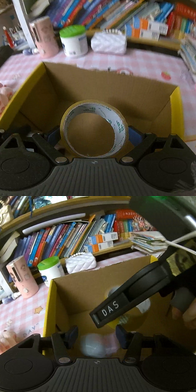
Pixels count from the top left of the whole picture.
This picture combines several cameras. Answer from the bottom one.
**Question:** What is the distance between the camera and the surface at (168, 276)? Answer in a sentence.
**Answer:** The distance between the lens and the surface at (168, 276) is 7.0 cm.

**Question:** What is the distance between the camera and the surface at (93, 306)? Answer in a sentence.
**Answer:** The distance between the lens and the surface at (93, 306) is 29.3 cm.

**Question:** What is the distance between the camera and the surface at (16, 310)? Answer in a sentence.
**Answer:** The distance between the lens and the surface at (16, 310) is 36.0 cm.

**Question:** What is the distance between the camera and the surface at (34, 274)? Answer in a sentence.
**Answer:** The distance between the lens and the surface at (34, 274) is 47.5 cm.

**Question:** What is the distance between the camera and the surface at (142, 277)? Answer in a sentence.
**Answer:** The distance between the lens and the surface at (142, 277) is 7.9 cm.

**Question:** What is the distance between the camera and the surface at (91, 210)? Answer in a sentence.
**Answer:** The distance between the lens and the surface at (91, 210) is 51.5 cm.

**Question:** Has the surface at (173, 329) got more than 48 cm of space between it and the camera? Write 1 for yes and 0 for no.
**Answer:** 0

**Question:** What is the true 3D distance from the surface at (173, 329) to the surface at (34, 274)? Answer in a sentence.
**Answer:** A string stretched from the surface at (173, 329) to the surface at (34, 274) would measure 57.3 cm.

